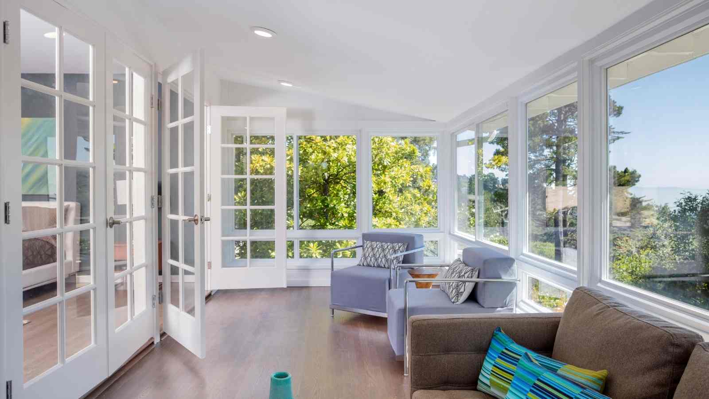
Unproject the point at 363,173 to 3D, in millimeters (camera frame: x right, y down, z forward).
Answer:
(116, -355, 5762)

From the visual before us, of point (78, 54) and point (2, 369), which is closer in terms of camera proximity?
point (2, 369)

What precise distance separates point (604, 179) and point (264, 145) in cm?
373

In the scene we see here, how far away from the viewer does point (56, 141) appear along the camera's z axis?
7.46 ft

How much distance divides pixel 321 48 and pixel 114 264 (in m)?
2.21

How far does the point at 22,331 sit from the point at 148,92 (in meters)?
1.96

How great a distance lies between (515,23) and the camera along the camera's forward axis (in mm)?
2334

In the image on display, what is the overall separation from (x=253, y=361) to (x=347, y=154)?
10.9 feet

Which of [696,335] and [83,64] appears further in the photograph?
[83,64]

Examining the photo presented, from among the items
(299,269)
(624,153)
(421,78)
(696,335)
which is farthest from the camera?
(299,269)

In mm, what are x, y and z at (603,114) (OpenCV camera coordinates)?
(1412, -483, 2422)

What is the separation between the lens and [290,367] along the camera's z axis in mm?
2977

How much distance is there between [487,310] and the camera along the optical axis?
288 cm

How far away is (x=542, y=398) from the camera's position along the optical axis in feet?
4.54

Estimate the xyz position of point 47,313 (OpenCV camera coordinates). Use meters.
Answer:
(-1.58, 0.58, 2.20)

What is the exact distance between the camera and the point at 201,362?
305cm

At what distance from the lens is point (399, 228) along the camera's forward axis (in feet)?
19.2

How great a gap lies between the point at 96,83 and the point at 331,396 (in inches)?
93.3

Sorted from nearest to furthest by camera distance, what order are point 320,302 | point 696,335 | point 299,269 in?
point 696,335 < point 320,302 < point 299,269

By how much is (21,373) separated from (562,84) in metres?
3.48

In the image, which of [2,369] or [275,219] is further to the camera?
[275,219]

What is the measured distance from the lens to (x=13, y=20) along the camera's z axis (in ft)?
6.44

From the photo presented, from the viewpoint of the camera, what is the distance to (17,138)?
6.56ft
